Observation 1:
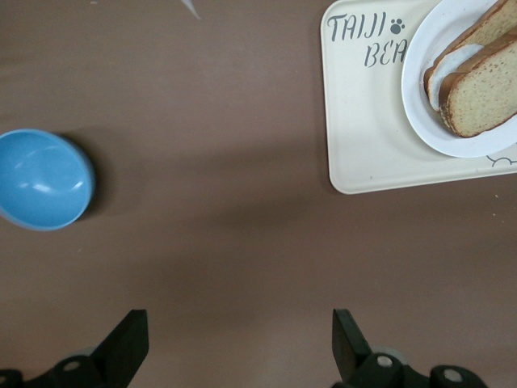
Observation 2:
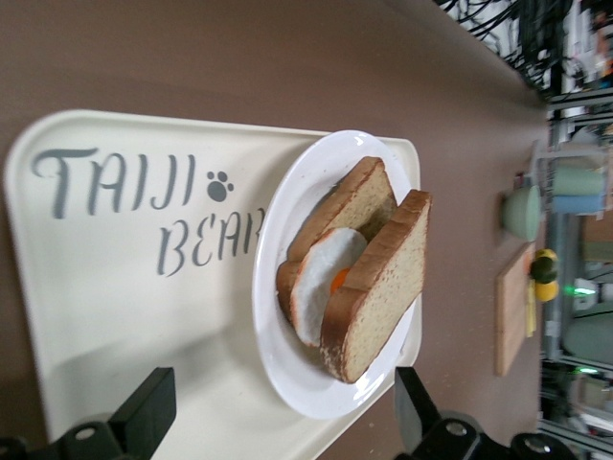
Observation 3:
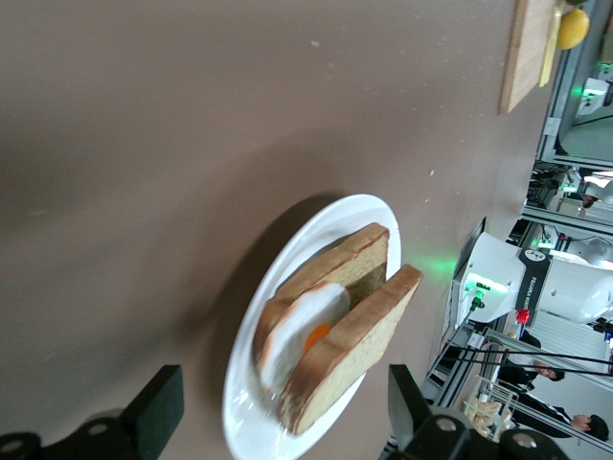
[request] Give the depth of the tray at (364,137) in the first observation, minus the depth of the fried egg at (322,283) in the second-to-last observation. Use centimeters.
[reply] 19.8
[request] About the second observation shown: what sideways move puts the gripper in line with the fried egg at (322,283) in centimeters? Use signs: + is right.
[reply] 1.9
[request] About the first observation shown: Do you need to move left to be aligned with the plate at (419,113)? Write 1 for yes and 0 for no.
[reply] 0
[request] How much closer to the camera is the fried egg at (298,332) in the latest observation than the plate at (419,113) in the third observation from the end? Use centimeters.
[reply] 20.5
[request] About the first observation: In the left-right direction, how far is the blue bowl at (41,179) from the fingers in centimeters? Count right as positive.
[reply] -30.3
